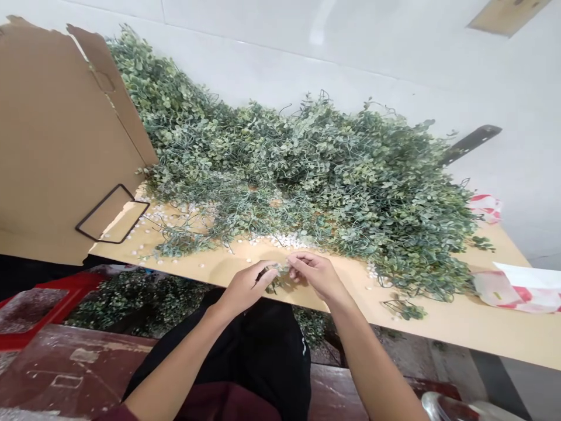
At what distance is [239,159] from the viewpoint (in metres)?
0.537

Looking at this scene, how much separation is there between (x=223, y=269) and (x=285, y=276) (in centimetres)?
13.3

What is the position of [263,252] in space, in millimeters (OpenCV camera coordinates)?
(-42, 131, 433)

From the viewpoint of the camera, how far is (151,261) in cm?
35.0

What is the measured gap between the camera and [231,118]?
537 mm

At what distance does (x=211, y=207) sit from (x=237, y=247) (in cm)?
15.8

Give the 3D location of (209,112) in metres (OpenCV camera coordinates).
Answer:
(-0.210, -0.383, 0.521)

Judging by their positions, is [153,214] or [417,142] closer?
[153,214]

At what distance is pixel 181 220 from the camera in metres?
0.430

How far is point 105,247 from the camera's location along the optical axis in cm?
34.8

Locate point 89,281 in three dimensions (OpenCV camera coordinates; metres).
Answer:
(-0.994, 0.493, 0.827)

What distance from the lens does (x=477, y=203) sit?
2.436 feet

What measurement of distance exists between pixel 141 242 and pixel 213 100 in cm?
56.0

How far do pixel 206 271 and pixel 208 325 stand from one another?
0.121 meters

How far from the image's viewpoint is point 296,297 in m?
0.393

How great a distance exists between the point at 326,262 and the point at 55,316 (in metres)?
1.138

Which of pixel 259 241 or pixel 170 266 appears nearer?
pixel 170 266

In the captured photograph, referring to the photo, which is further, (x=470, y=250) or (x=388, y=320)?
(x=470, y=250)

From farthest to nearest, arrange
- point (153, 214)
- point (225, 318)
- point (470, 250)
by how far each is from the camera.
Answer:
1. point (470, 250)
2. point (153, 214)
3. point (225, 318)

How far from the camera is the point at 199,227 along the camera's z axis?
426 mm

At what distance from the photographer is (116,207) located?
38.6 centimetres

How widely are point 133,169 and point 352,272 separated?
2.045 feet

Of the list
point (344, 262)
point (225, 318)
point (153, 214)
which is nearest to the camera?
point (225, 318)
